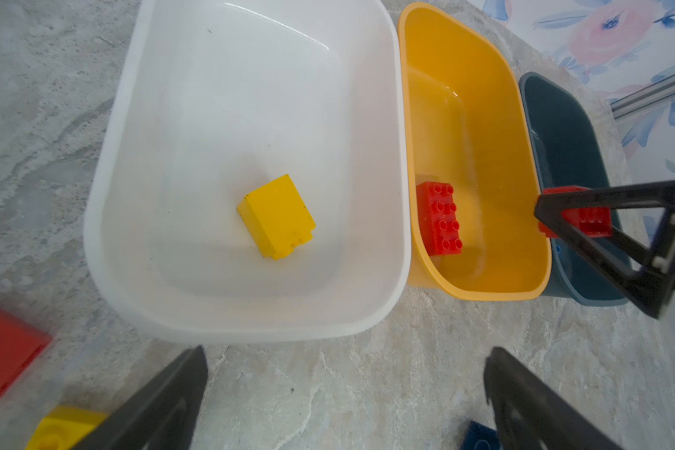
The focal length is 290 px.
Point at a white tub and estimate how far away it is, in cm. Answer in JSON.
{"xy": [107, 208], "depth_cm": 11.8}
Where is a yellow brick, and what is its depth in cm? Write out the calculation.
Position in the image: (278, 218)
Edges: (260, 187), (294, 249)
Size in the image = sqrt((294 - 260)^2 + (249 - 187)^2) = 71 px
True size ≈ 4.2 cm
Distance from the camera = focal length * true size / size in the image = 290 * 4.2 / 71 = 17.2 cm
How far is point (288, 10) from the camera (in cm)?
24.6
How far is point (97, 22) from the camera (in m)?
0.192
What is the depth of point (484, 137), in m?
0.334
